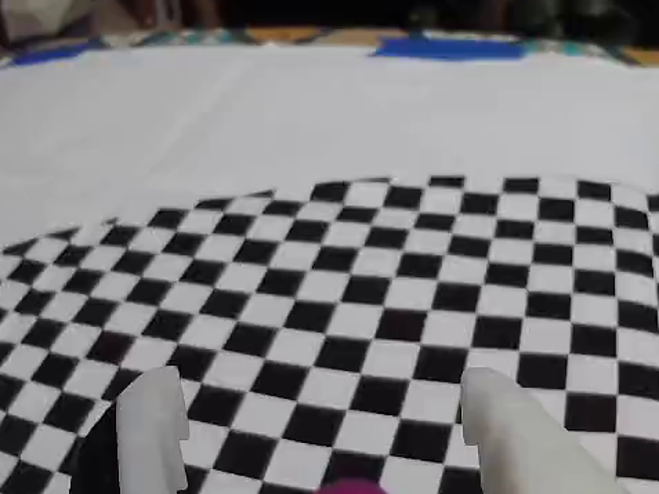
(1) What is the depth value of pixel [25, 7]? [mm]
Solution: Approx. 1178 millimeters
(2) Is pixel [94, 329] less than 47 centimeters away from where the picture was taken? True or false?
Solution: True
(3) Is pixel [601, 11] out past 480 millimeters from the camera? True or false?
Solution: True
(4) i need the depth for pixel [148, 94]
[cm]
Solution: Approx. 55.3 centimeters
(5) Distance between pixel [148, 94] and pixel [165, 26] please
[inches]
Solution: Approx. 29.8 inches
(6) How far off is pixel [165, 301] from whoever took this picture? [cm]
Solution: Approx. 34.3 centimeters
